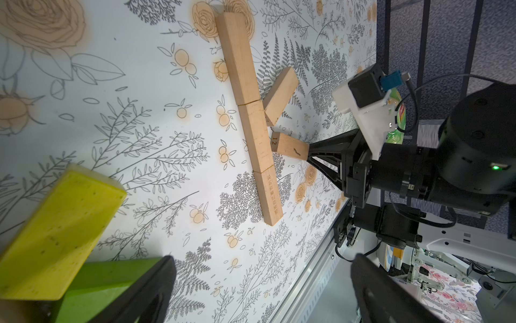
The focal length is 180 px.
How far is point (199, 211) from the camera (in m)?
0.178
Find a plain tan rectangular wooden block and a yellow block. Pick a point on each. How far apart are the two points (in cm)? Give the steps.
Plain tan rectangular wooden block: at (230, 21), depth: about 16.3 cm
Yellow block: at (70, 234), depth: about 9.5 cm
Gap across the image: about 16.9 cm
Depth gap = 16.3 - 9.5 = 6.8 cm
Straight-line distance = sqrt(gap across the image^2 + depth gap^2) = sqrt(16.9^2 + 6.8^2) = 18.2 cm
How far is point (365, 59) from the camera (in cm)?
45.1
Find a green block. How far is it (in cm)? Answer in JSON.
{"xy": [103, 279], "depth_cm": 11.3}
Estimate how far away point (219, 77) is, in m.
0.177
